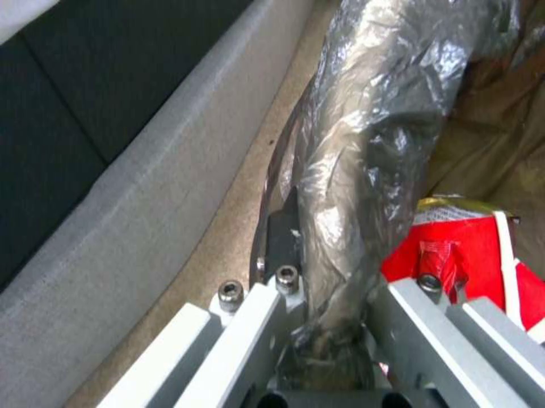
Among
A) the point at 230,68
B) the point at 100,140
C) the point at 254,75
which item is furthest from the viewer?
the point at 254,75

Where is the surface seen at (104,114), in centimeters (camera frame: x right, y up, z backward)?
(-18.8, 7.6, -30.7)

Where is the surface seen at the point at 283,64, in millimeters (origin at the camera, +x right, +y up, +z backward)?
(24, 235, -613)

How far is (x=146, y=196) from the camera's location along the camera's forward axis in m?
0.348

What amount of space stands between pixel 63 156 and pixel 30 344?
0.158m

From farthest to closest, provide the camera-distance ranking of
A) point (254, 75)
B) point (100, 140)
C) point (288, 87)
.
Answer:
point (288, 87) > point (254, 75) > point (100, 140)

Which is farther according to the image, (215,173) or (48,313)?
(215,173)

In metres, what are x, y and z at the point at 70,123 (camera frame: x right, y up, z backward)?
(-0.207, 0.063, -0.278)

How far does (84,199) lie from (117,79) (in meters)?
0.109

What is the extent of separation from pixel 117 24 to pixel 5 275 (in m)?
0.218

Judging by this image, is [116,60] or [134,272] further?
[134,272]

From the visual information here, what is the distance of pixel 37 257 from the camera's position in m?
0.283

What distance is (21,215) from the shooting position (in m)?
0.261

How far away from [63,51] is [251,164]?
1.079 ft

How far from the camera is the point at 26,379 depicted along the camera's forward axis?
309mm

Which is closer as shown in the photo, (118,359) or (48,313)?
(48,313)

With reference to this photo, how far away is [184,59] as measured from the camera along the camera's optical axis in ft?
1.262

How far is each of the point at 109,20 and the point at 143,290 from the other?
0.863 feet

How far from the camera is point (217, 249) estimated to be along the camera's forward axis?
0.467 metres

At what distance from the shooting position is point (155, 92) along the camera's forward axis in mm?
358

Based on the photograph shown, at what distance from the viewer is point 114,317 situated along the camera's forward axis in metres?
0.369

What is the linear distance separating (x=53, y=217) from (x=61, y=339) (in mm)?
115

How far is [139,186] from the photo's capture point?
1.100ft
